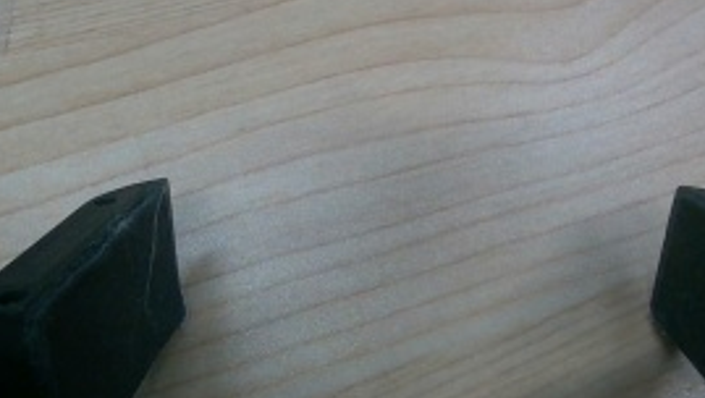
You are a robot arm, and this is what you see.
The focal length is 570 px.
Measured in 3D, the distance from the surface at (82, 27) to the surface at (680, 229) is 13 centimetres.
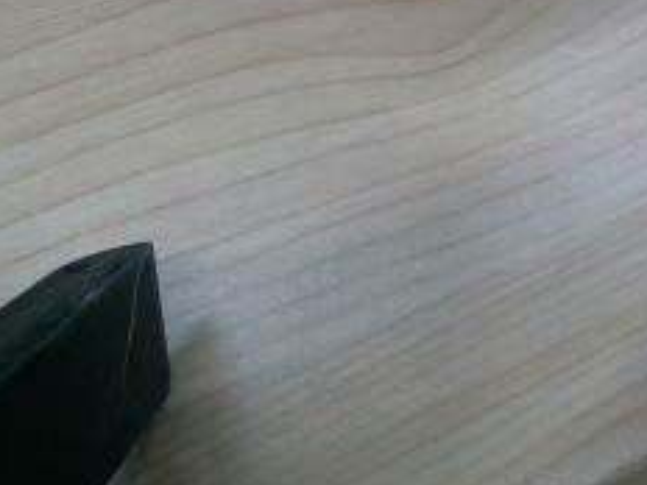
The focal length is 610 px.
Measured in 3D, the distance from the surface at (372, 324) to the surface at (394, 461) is 2 centimetres.
